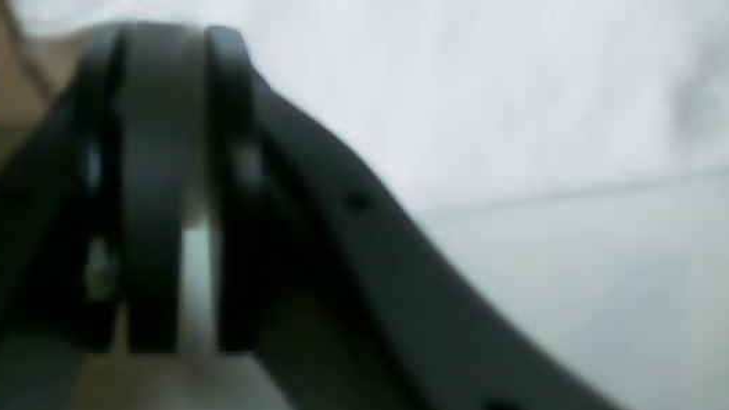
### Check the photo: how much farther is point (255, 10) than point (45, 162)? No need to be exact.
Just about 4 cm.

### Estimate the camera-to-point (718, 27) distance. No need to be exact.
About 17 cm.

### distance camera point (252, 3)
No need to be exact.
Around 12 cm.

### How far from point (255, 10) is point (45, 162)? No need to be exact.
I'd say 5 cm.

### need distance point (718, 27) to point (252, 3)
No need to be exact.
Just about 10 cm.

